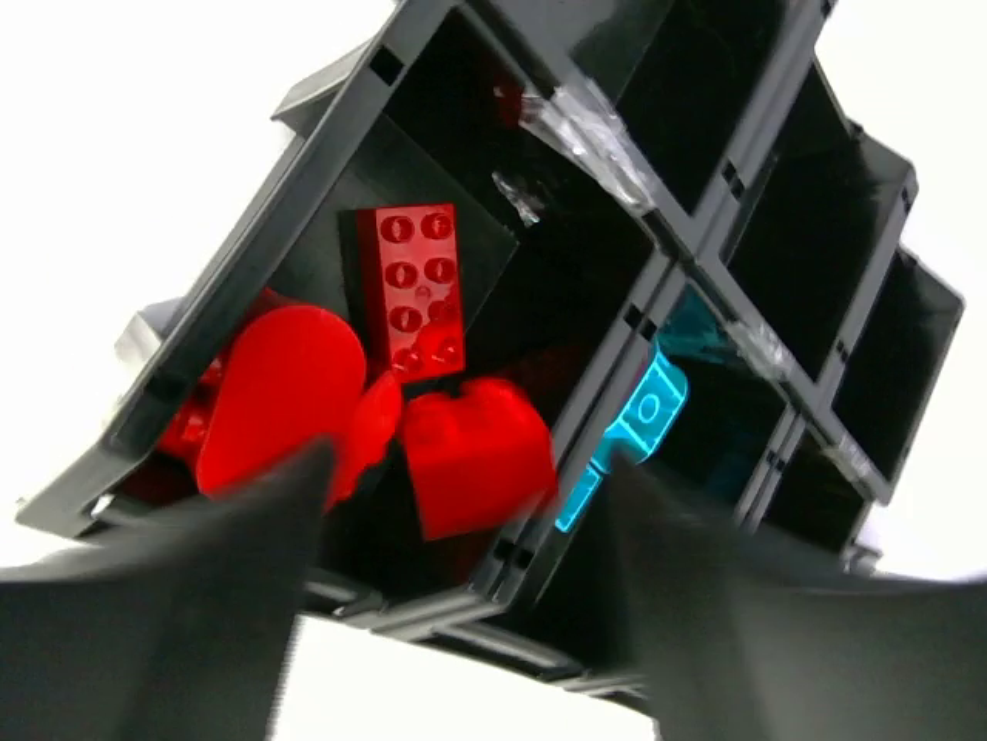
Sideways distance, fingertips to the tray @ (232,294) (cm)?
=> 5.0 cm left
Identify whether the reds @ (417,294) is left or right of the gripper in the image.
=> left
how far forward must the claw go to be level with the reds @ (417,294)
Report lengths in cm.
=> 7.8 cm
